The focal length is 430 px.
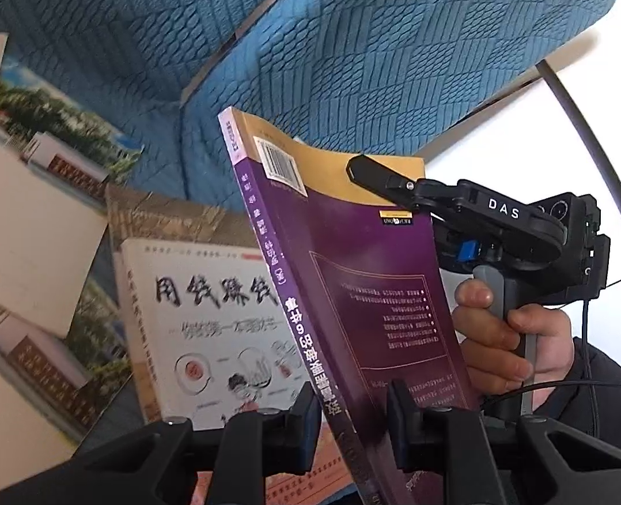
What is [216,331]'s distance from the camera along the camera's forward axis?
0.250 meters

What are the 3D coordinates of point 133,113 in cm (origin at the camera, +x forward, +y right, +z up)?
(29.7, -13.2, 10.4)

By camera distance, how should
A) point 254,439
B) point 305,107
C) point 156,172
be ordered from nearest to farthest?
point 254,439
point 156,172
point 305,107

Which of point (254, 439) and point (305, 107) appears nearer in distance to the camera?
point (254, 439)

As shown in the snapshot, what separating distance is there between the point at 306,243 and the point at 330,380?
0.161 ft

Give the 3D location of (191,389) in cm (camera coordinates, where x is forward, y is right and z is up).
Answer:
(21.6, -6.3, -7.0)

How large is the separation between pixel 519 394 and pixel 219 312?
0.653 ft

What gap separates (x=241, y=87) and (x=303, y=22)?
0.277 feet

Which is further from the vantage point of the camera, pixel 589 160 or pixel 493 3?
pixel 589 160

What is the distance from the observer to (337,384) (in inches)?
5.12

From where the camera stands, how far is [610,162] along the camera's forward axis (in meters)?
0.512

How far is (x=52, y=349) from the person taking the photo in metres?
0.179

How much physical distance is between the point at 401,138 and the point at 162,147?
356 millimetres

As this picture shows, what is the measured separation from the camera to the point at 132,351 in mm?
205

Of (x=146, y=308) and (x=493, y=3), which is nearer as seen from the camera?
(x=146, y=308)

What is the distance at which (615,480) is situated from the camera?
0.055 meters

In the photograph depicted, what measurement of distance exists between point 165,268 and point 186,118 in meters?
0.152

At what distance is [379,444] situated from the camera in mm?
135

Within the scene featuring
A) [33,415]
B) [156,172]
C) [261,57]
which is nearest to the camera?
[33,415]

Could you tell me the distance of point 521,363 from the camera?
0.823ft

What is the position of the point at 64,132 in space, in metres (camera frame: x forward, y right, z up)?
(0.239, -0.155, 0.077)

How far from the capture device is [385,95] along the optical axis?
19.36 inches

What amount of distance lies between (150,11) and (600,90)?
23.50 inches
